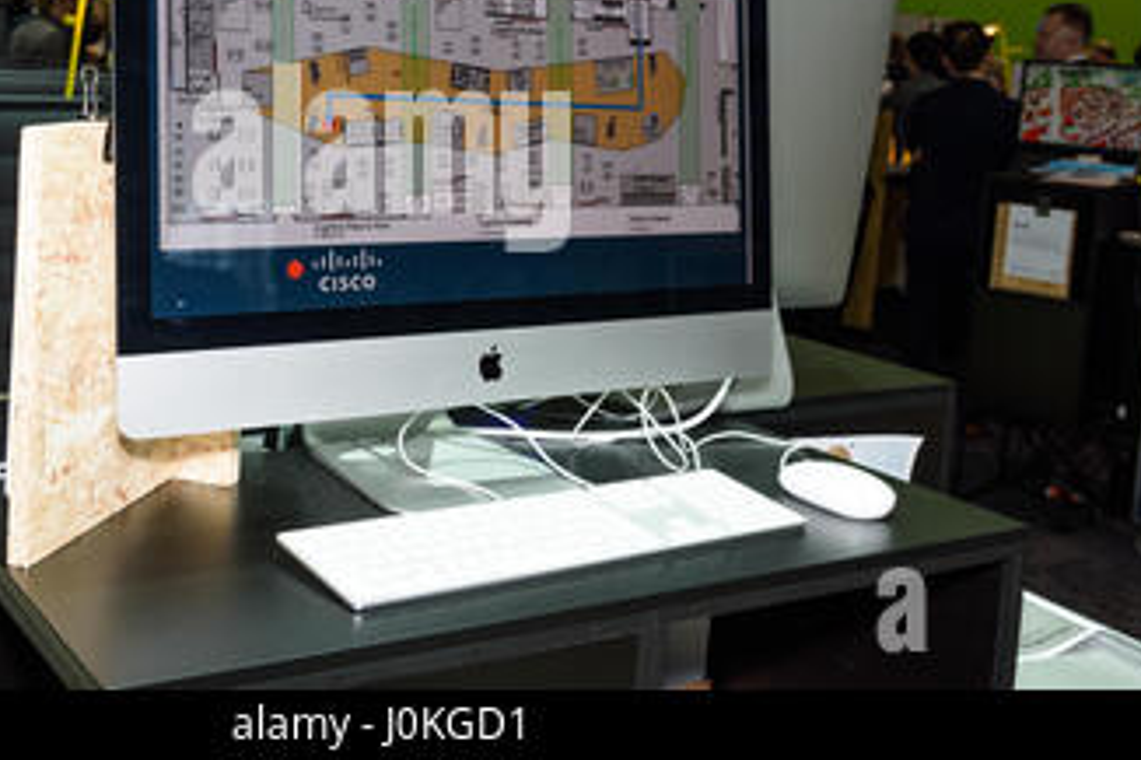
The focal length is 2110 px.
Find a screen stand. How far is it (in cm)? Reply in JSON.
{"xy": [432, 453], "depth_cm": 189.1}
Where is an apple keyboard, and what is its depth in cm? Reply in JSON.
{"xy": [530, 534], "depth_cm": 164.2}
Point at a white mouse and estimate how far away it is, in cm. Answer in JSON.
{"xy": [838, 488], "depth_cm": 177.1}
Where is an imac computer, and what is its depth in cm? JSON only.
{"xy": [428, 131], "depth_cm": 174.7}
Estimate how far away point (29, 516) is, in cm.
157.7
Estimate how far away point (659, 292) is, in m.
1.89
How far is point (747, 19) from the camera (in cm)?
194.9
